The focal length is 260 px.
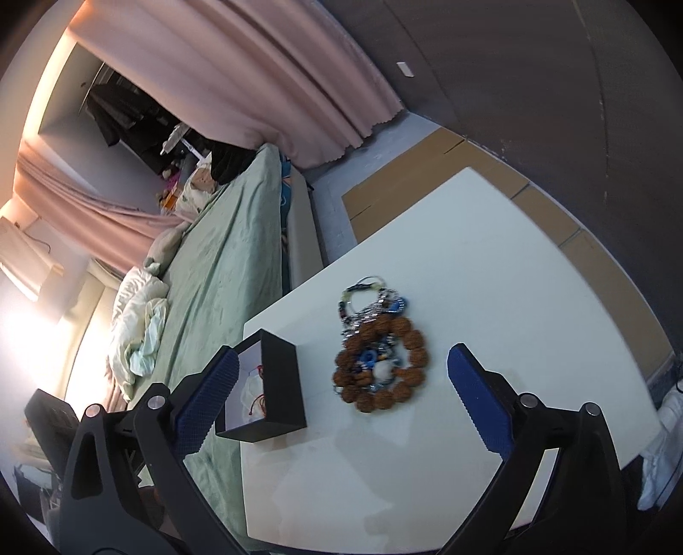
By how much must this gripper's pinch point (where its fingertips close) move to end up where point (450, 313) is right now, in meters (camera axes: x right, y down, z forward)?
(0.100, 0.001, 0.101)

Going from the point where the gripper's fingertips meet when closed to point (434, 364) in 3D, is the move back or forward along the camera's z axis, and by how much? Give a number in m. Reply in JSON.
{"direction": "forward", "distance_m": 0.085}

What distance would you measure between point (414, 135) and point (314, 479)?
1513mm

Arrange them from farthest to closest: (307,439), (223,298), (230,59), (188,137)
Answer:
(188,137)
(230,59)
(223,298)
(307,439)

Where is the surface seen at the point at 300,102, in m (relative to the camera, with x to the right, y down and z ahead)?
(-0.245, -1.010, 1.307)

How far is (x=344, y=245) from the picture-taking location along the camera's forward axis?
117.3 centimetres

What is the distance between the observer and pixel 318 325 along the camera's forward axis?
33.5 centimetres

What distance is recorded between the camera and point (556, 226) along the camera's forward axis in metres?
0.573

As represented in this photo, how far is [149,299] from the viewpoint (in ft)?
3.342

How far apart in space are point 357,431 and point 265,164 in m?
1.206

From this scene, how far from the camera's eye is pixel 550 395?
0.132 meters

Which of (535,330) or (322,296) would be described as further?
(322,296)

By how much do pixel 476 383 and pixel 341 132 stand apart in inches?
64.77

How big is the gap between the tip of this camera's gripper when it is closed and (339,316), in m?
0.191

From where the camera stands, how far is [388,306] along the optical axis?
0.271 metres

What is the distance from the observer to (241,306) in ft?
1.705

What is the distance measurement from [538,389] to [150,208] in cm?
254.6

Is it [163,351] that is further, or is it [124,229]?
[124,229]

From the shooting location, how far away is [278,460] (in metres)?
0.250

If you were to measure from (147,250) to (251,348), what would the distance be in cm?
214.6

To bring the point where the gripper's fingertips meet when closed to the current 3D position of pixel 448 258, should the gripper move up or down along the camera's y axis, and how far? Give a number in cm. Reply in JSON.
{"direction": "up", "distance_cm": 5.2}

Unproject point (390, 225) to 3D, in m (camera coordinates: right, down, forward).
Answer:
(0.065, -0.064, 0.345)

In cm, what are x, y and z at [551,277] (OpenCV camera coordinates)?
(18.1, 0.4, 17.4)

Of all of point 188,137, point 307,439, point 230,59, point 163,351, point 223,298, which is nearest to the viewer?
point 307,439

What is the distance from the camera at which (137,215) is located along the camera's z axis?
153.7cm

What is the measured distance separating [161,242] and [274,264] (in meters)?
1.369

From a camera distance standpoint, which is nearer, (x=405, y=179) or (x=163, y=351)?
(x=163, y=351)
